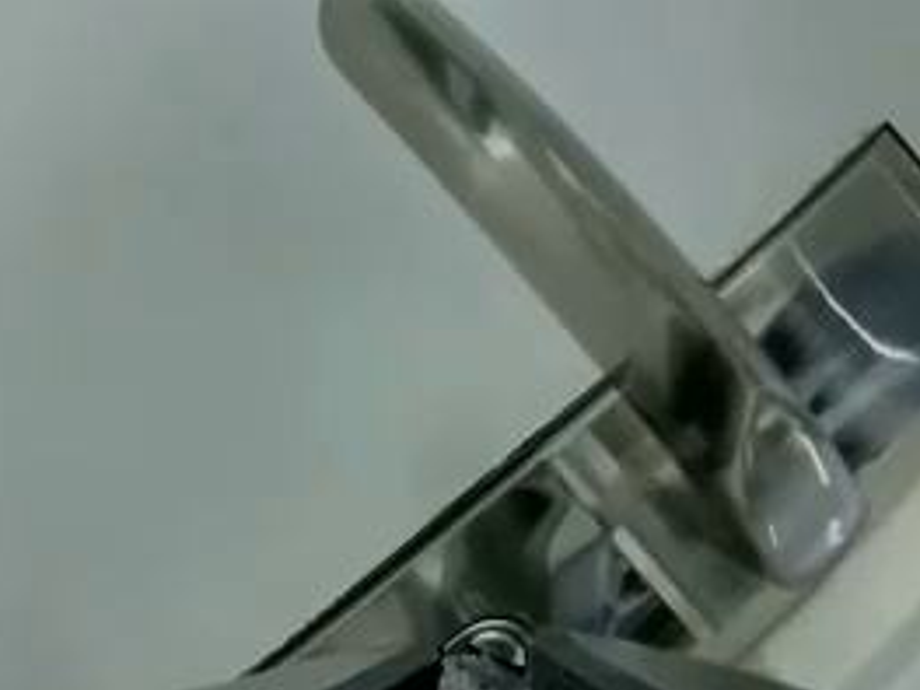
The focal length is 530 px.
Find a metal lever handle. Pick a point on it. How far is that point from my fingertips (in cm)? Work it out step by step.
Where the fingertips would meet: at (449, 629), depth ~ 10.7 cm
Metal lever handle: at (529, 183), depth ~ 7.6 cm
Ahead = object depth - fingertip depth = 7.6 - 10.7 = -3.1 cm
Right of the fingertips ~ 1.4 cm
Down from the fingertips ~ -8.2 cm
Straight-line distance = sqrt(ahead**2 + right**2 + down**2) = sqrt((-3.1)**2 + 1.4**2 + (-8.2)**2) = 8.9 cm
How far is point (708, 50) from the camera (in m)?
0.142
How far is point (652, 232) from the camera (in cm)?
7.3
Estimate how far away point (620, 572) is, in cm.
12.0
